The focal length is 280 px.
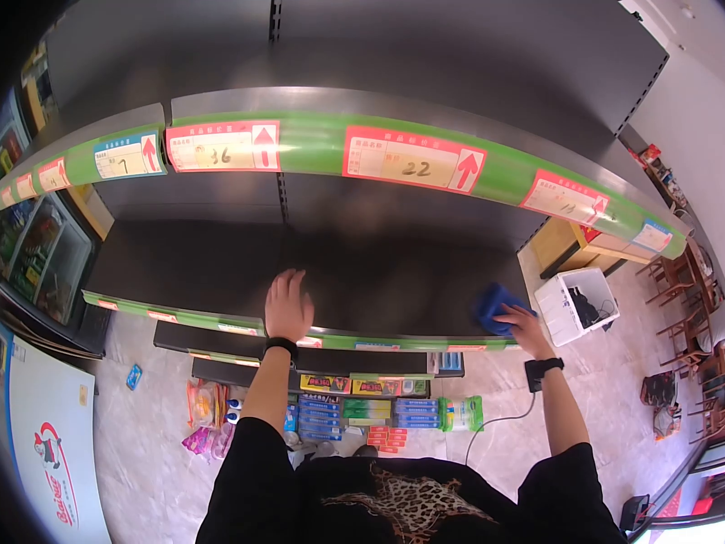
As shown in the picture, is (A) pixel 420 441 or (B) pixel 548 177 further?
(A) pixel 420 441

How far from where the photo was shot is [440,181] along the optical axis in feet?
0.578

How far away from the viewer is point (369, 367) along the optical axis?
0.886 m

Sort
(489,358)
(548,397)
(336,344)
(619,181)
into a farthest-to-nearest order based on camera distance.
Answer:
(489,358) → (336,344) → (548,397) → (619,181)

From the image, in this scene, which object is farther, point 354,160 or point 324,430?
point 324,430

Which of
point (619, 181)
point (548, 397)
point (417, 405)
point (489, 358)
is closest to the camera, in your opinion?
point (619, 181)

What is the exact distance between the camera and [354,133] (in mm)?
154

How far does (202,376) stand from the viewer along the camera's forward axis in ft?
3.801

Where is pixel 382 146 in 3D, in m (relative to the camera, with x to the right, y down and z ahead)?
(0.011, -0.077, 0.158)

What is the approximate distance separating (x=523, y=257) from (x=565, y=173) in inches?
74.65

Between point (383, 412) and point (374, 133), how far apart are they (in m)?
1.317

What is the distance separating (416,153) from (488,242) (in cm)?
58.1

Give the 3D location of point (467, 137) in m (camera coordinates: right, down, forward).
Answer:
(0.064, -0.085, 0.152)

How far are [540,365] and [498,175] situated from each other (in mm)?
415

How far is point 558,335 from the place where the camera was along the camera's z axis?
1.444m

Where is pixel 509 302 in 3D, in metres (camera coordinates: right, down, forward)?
(0.328, 0.069, 0.560)

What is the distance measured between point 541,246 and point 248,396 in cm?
209.3

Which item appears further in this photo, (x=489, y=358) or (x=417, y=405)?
(x=489, y=358)

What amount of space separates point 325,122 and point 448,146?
0.077 meters

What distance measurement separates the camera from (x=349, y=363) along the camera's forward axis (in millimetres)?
882

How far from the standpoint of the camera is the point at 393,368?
0.892m

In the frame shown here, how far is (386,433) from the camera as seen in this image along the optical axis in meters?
1.145

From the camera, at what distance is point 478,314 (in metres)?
0.542
